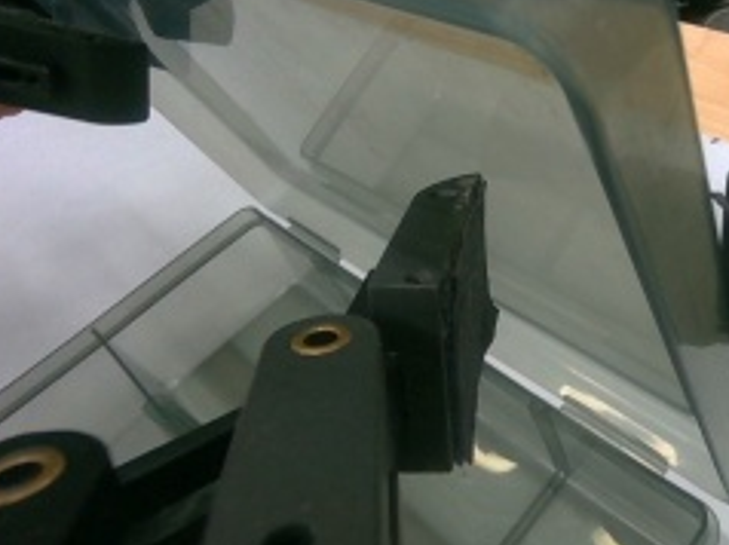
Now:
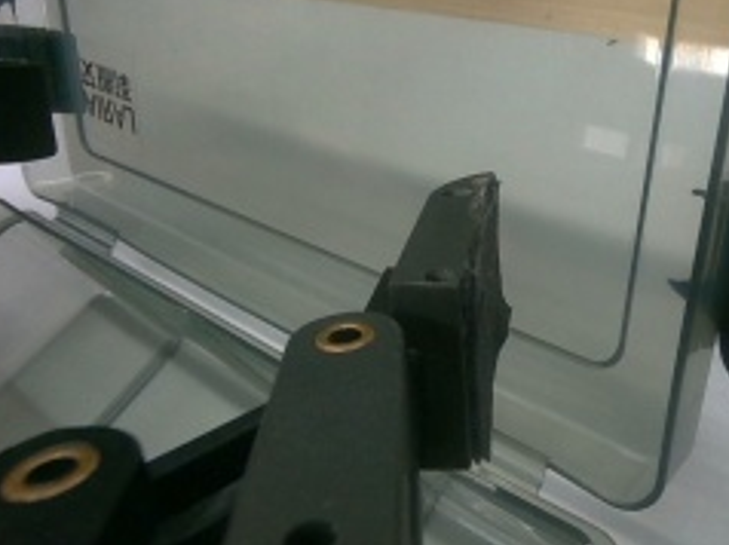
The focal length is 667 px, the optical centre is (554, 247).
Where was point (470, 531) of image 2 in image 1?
[591, 499]
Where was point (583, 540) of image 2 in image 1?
[698, 505]
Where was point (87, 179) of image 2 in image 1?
[314, 201]
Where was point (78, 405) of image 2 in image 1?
hidden
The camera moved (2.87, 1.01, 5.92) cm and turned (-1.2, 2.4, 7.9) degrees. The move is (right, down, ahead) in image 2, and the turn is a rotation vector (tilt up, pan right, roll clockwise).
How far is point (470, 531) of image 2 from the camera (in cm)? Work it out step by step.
In image 1: (591, 499)
Lens distortion: small
With the camera's turn undone = (591, 499) rotated by (1.2, -2.4, -7.9) degrees = (596, 477)
Shift in x = 596 - 470 = 126 px
Pixels from centre = 596 - 554 = 42 px
Depth = (focal length * move right - pixels from centre * move ahead) / shift = (667 * 2.87 - 42 * 5.92) / 126 = (1914.29 - 248.64) / 126 = 1665.65 / 126 = 13.2 cm
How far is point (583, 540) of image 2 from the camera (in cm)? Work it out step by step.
In image 1: (698, 505)
Lens distortion: small
With the camera's turn undone = (698, 505) rotated by (1.2, -2.4, -7.9) degrees = (701, 467)
Shift in x = 701 - 583 = 118 px
Pixels from centre = 701 - 554 = 147 px
Depth = (focal length * move right - pixels from centre * move ahead) / shift = (667 * 2.87 - 147 * 5.92) / 118 = (1914.29 - 870.24) / 118 = 1044.05 / 118 = 8.8 cm
